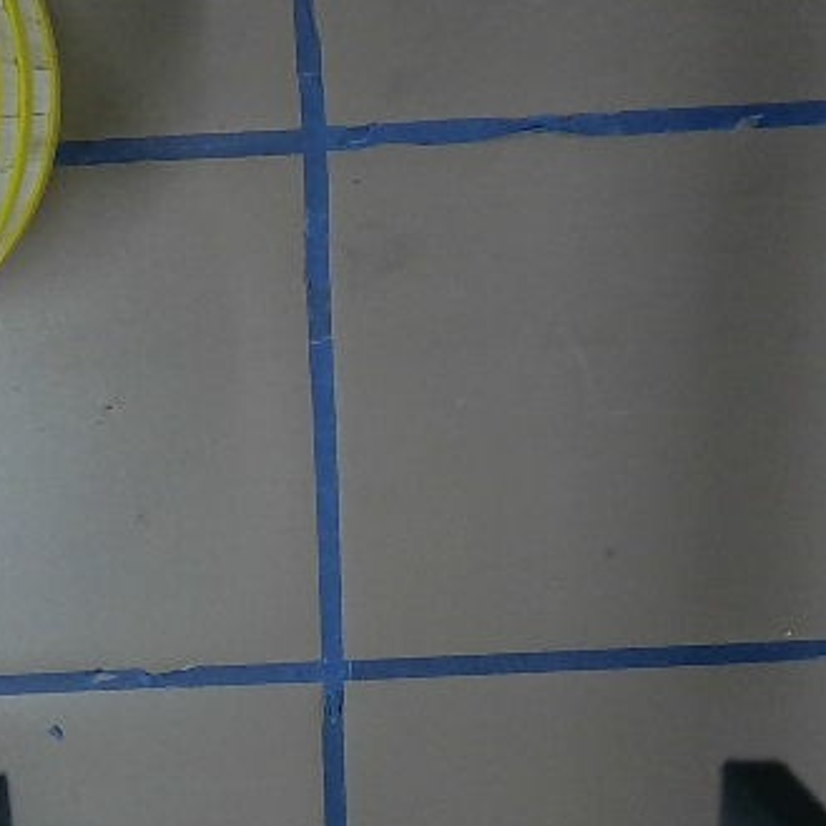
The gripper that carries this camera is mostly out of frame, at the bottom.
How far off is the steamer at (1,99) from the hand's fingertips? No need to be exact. About 270 millimetres.
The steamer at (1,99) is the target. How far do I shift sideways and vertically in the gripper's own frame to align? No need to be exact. 98 millimetres to the left, then 120 millimetres up.
